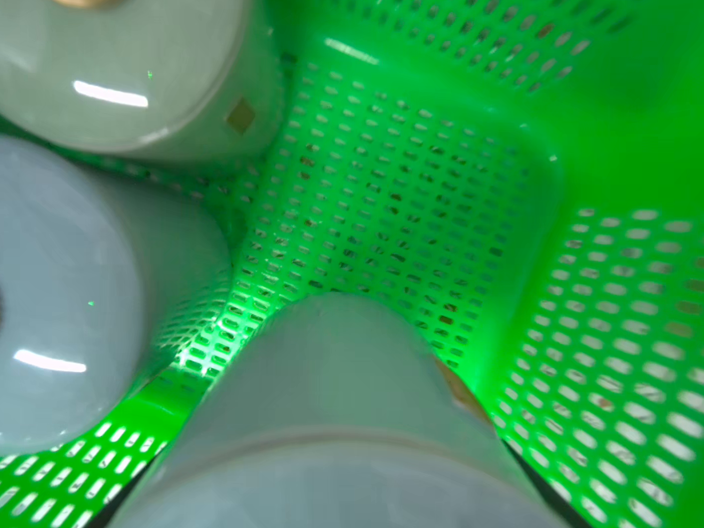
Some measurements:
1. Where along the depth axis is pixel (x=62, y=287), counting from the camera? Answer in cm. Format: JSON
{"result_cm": 7.9}
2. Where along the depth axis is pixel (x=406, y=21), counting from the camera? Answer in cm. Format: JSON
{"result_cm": 14.1}
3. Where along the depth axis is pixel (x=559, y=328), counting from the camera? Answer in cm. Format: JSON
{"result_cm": 15.5}
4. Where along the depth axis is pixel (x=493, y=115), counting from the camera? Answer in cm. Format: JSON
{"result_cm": 17.1}
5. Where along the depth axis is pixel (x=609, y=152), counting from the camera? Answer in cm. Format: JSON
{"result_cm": 15.2}
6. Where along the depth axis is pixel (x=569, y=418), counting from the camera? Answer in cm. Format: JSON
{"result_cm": 14.0}
